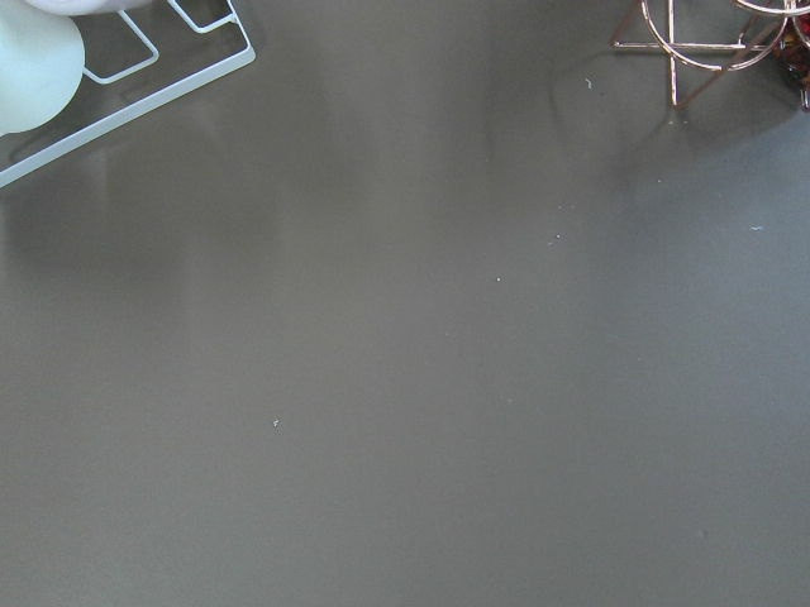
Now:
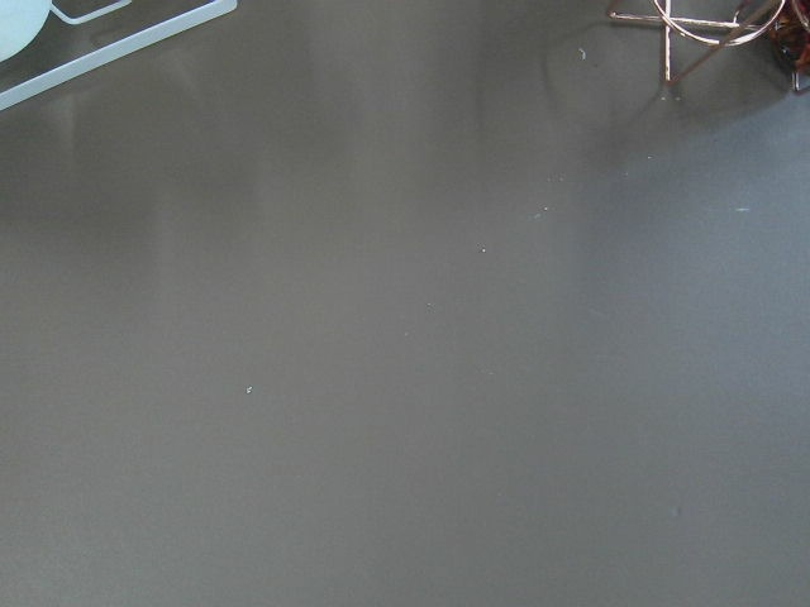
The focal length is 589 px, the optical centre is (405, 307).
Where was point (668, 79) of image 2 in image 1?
[675, 103]
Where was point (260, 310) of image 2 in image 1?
[284, 345]
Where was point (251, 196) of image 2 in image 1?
[273, 237]
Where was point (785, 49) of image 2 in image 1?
[791, 68]
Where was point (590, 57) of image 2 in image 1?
[596, 86]
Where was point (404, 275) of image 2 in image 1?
[422, 306]
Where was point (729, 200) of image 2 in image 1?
[743, 219]
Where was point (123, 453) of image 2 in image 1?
[159, 486]
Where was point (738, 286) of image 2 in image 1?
[756, 304]
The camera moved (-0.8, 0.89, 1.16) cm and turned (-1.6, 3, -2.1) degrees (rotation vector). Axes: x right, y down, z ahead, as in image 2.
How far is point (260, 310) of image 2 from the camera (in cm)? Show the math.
In image 1: (284, 345)
Lens distortion: small
With the camera's turn undone = (284, 345) rotated by (1.6, -3, 2.1) degrees = (251, 324)
Shift in y = 324 - 310 = 14 px
Pixels from centre = 324 - 307 = 17 px
Depth = (focal length * move down - pixels from centre * move ahead) / shift = (589 * 0.89 - 17 * 1.16) / 14 = (524.21 - 19.72) / 14 = 504.49 / 14 = 36.0 cm
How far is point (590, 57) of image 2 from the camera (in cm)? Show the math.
In image 1: (596, 86)
Lens distortion: small
With the camera's turn undone = (596, 86) rotated by (1.6, -3, 2.1) degrees = (572, 77)
Shift in y = 77 - 57 = 20 px
Pixels from centre = 77 - 307 = -230 px
Depth = (focal length * move down - pixels from centre * move ahead) / shift = (589 * 0.89 - (-230) * 1.16) / 20 = (524.21 - (-266.8)) / 20 = 791.01 / 20 = 39.6 cm
